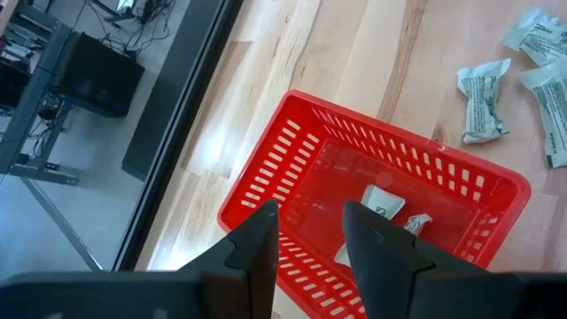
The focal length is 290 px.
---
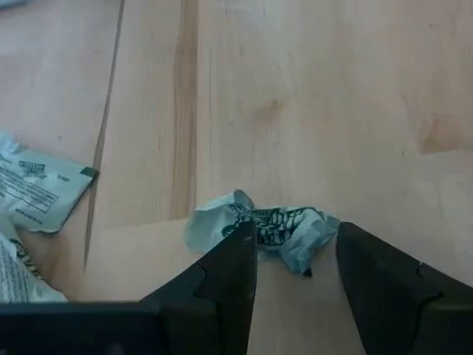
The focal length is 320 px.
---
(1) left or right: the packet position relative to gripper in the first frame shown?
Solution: Right.
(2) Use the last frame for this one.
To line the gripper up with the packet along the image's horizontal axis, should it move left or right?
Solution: Left.
